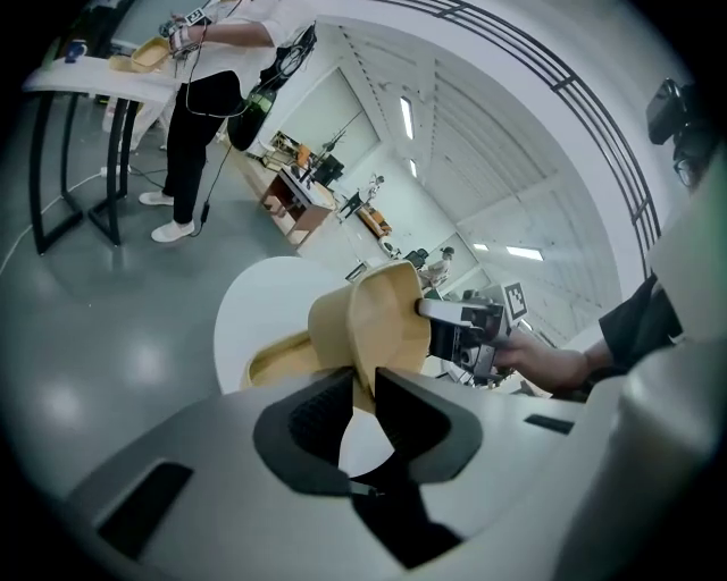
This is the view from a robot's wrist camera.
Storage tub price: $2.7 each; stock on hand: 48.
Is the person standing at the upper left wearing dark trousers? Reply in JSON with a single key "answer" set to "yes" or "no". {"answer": "yes"}
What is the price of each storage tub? $2.7 each
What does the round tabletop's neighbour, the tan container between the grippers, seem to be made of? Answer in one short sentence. It seems to be made of plastic.
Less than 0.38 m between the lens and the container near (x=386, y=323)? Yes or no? yes
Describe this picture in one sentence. A fisheye view from a gripper shows its dark jaws at a tan container above a round white table, with another hand-held gripper on the right and people working in a large room behind.
